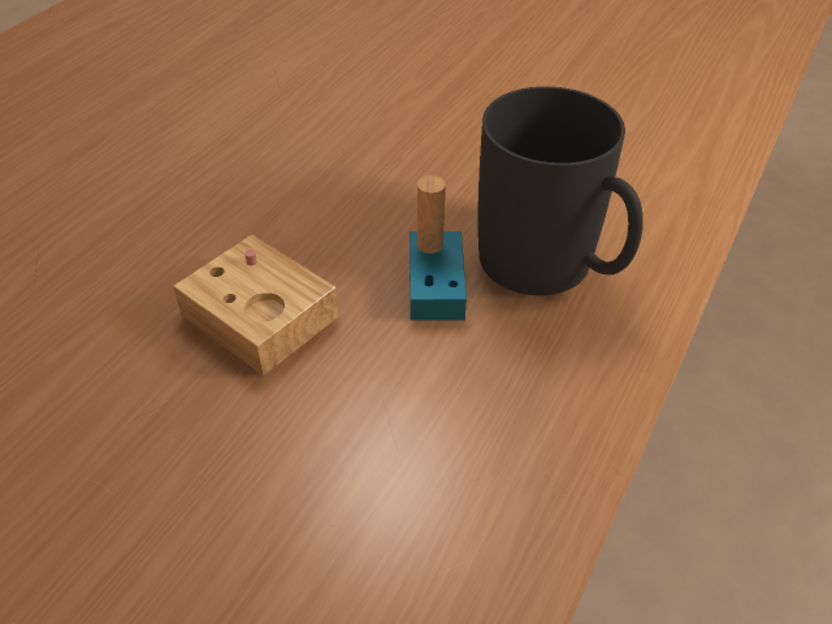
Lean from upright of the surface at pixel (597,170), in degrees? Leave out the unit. 0
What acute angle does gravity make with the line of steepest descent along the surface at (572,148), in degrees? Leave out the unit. 1
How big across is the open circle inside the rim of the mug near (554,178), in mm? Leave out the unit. 94
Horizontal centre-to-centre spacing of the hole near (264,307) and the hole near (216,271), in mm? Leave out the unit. 54
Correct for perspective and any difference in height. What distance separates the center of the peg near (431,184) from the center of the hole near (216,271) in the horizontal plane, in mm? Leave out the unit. 163
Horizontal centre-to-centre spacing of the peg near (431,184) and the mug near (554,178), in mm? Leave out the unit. 85
